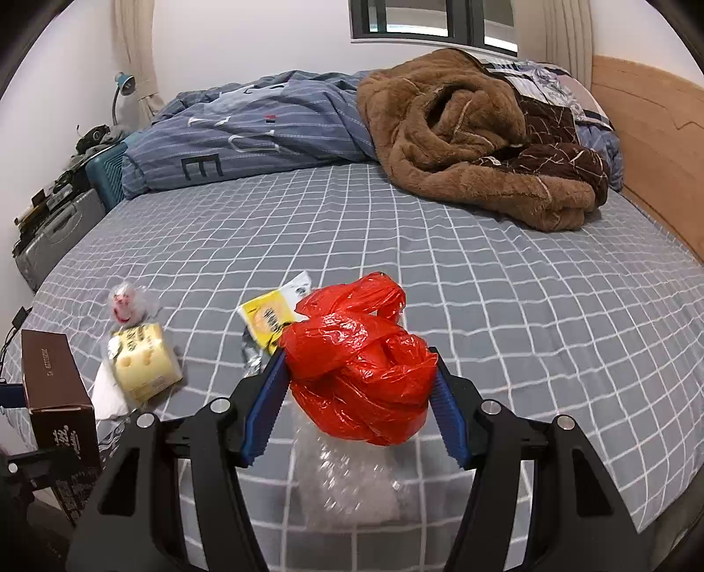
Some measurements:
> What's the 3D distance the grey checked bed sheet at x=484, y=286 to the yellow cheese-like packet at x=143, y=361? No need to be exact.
393 millimetres
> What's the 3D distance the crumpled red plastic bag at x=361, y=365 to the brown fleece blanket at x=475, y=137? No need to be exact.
606 millimetres
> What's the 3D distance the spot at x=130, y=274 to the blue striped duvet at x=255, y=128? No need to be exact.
521 millimetres
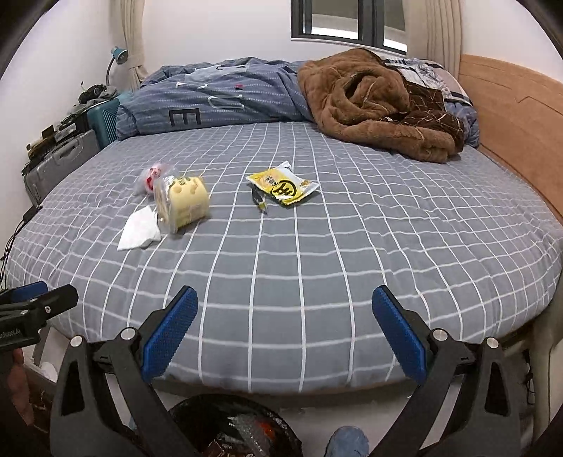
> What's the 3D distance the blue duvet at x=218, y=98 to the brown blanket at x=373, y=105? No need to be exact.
609 millimetres
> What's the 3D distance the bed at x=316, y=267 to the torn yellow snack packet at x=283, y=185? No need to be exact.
171 millimetres
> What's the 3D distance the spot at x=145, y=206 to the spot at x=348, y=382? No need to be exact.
423 millimetres
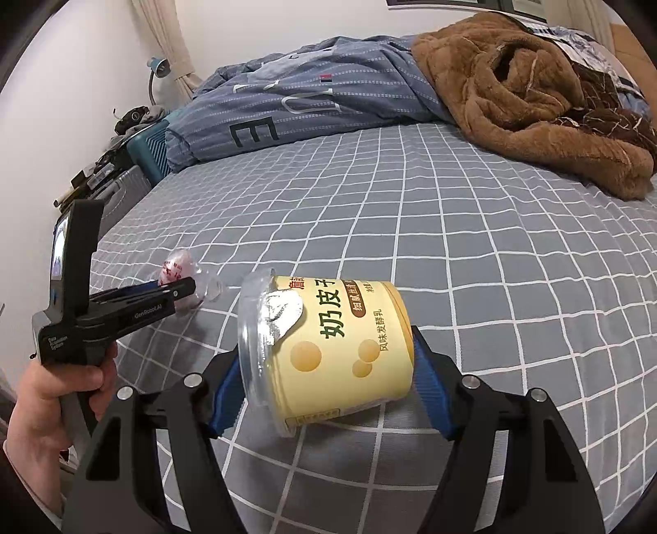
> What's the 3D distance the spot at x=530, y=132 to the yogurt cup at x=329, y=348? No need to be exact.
511 millimetres
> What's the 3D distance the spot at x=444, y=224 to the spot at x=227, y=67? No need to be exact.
1138 millimetres
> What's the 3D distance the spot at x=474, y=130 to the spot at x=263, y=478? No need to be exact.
609 millimetres
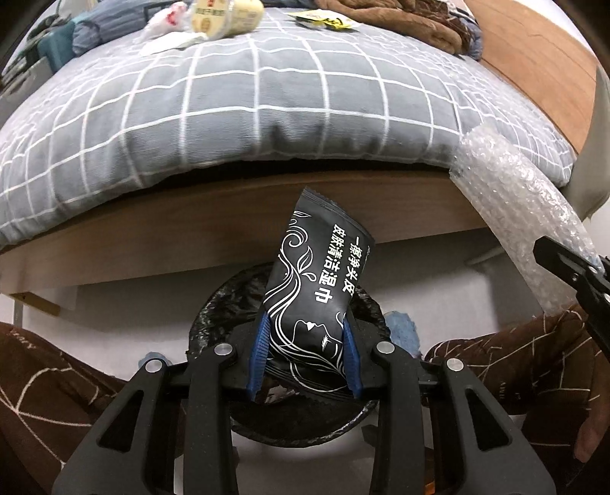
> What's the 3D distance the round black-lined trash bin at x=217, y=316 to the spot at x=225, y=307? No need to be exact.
20 millimetres
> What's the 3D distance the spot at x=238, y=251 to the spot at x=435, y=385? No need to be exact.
285 millimetres
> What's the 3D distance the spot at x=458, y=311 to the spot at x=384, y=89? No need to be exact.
722 millimetres
